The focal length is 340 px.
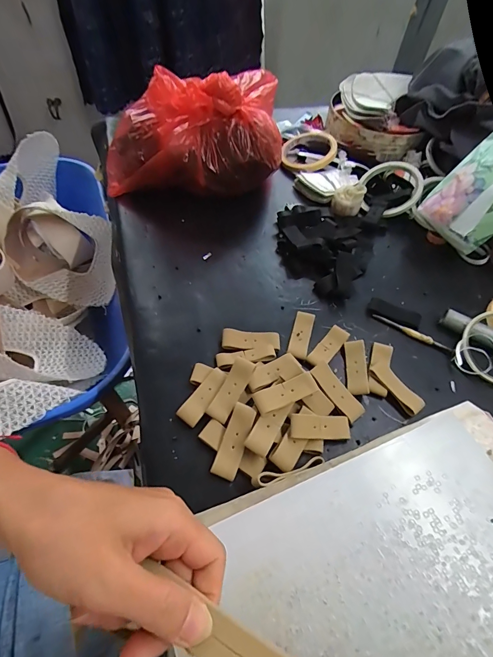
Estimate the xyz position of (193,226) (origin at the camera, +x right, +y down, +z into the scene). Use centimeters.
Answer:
(-7.3, -14.1, 47.0)

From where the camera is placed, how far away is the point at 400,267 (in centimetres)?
45.7

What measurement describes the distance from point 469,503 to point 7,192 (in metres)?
0.760

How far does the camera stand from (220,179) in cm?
46.8

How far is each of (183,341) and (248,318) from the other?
78 millimetres

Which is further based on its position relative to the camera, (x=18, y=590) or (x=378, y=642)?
(x=18, y=590)

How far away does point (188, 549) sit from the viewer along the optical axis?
17.9 centimetres

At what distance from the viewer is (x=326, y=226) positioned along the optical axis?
18.04 inches

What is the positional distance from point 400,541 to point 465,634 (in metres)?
0.055

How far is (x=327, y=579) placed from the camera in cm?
21.9

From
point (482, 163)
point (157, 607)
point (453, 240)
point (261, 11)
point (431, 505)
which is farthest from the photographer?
point (261, 11)

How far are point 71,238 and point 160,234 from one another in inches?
9.52

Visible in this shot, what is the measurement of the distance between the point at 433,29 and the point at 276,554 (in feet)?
2.922

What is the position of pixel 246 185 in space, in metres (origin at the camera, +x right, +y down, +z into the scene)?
(0.000, -0.205, 0.486)

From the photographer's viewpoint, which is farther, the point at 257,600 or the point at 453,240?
the point at 453,240

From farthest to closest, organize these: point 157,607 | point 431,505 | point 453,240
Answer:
point 453,240
point 431,505
point 157,607

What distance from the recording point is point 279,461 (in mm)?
289

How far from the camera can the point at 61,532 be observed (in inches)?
6.05

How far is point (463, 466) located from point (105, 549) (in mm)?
257

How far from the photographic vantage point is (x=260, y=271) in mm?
432

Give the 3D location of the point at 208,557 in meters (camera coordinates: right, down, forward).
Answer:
(-0.021, 0.123, 0.183)

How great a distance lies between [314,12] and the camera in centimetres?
119.3

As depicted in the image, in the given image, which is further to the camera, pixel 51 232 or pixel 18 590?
pixel 51 232
